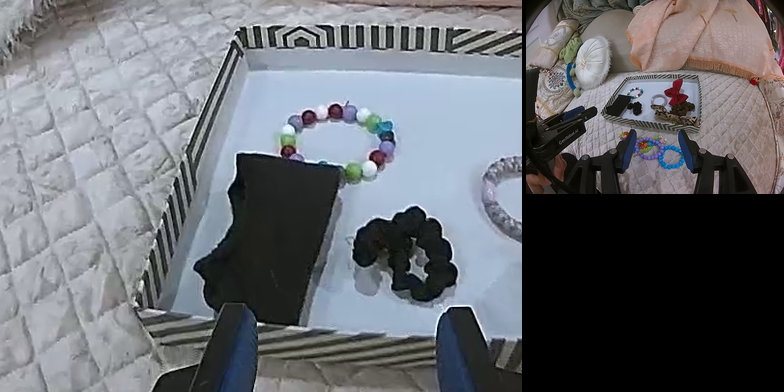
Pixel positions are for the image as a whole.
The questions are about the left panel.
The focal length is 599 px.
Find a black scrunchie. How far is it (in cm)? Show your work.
Position in the image: (407, 253)
Edge pixels: (369, 222), (454, 285)
Apparent size = √((454 - 369)² + (285 - 222)²) = 106 px
Real size ≈ 5.1 cm
Distance from the camera = focal length × real size / apparent size = 599 × 5.1 / 106 = 28.8 cm
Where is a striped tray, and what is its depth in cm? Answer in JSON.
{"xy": [415, 348], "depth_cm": 24.0}
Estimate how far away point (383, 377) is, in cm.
26.3
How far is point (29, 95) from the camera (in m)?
0.427
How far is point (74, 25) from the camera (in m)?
0.498
